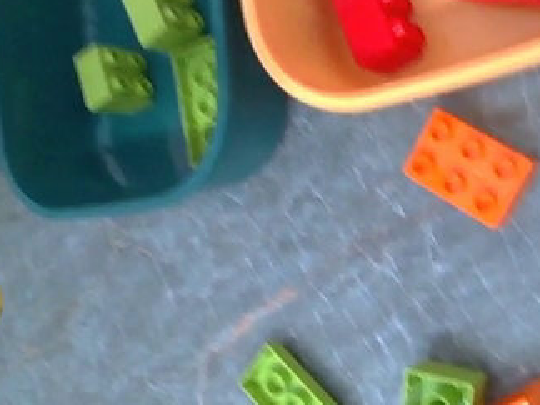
(1) Quick one: depth of the point at x=494, y=375? Use inches. Just the number.
Solution: 11.1
(2) Quick one: depth of the point at x=332, y=324? Use inches. Just the number.
Solution: 13.0
(3) Quick one: depth of the point at x=27, y=65? Use inches. Just the number.
Solution: 15.3
(4) Quick one: depth of the point at x=97, y=162? Use inches. Just the number.
Solution: 16.2
(5) Quick one: depth of the point at x=384, y=280? Use inches. Just the number.
Solution: 12.3
(6) Quick one: depth of the point at x=495, y=107? Use inches. Just the number.
Solution: 10.9
(7) Give an estimate of the distance between the point at x=74, y=390 and the point at x=384, y=280. Use inches. Just the number.
Solution: 9.8
(8) Distance from camera to the point at x=74, y=390: does it exceed 7.8 inches?
Solution: yes
